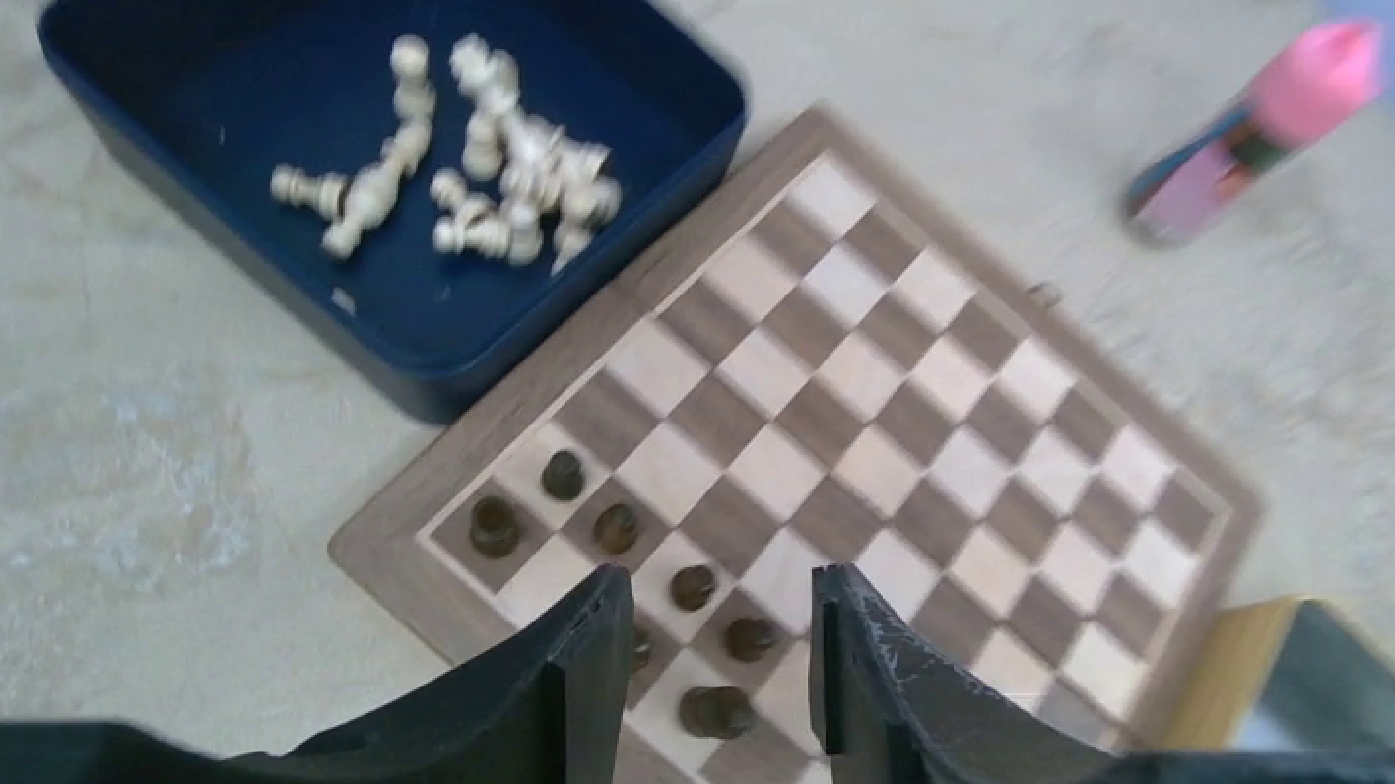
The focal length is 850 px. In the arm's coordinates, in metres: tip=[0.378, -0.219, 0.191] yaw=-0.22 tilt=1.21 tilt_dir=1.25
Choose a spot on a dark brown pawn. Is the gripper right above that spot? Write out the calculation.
Dark brown pawn: at (714, 710)
Where the gripper would land: (621, 678)
Error right in the image ≈ 0.028 m
Error up in the image ≈ -0.012 m
Image right, in the arm's axes = (cos(yaw), sin(yaw)) = (cos(-0.22), sin(-0.22)) = (0.976, -0.218)
Image up, in the arm's axes = (-sin(yaw), cos(yaw)) = (0.218, 0.976)
Move = error right · image right + error up · image up = 0.028 · (0.976, -0.218) + (-0.012) · (0.218, 0.976) = (0.025, -0.018) m
Goal = tip + move = (0.378, -0.219) + (0.025, -0.018) = (0.403, -0.237) m
Length of the move = √(0.025² + (-0.018)²) = 0.031 m
Lined up (within 0.02 m)? 0.031 ≥ 0.02, so no
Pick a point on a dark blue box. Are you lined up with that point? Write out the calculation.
Dark blue box: at (215, 60)
Where the gripper would land: (621, 678)
Error right in the image ≈ -0.180 m
Error up in the image ≈ 0.232 m
Image right, in the arm's axes = (cos(yaw), sin(yaw)) = (cos(-0.22), sin(-0.22)) = (0.976, -0.218)
Image up, in the arm's axes = (-sin(yaw), cos(yaw)) = (0.218, 0.976)
Move = error right · image right + error up · image up = -0.180 · (0.976, -0.218) + 0.232 · (0.218, 0.976) = (-0.125, 0.266) m
Goal = tip + move = (0.378, -0.219) + (-0.125, 0.266) = (0.253, 0.047) m
Length of the move = √((-0.125)² + 0.266²) = 0.294 m
Lined up (within 0.02 m)? 0.294 ≥ 0.02, so no
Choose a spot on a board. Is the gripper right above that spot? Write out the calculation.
Board: at (814, 389)
Where the gripper would land: (621, 678)
Error right in the image ≈ 0.068 m
Error up in the image ≈ 0.115 m
Image right, in the arm's axes = (cos(yaw), sin(yaw)) = (cos(-0.22), sin(-0.22)) = (0.976, -0.218)
Image up, in the arm's axes = (-sin(yaw), cos(yaw)) = (0.218, 0.976)
Move = error right · image right + error up · image up = 0.068 · (0.976, -0.218) + 0.115 · (0.218, 0.976) = (0.091, 0.097) m
Goal = tip + move = (0.378, -0.219) + (0.091, 0.097) = (0.469, -0.122) m
Length of the move = √(0.091² + 0.097²) = 0.133 m
Lined up (within 0.02 m)? 0.133 ≥ 0.02, so no
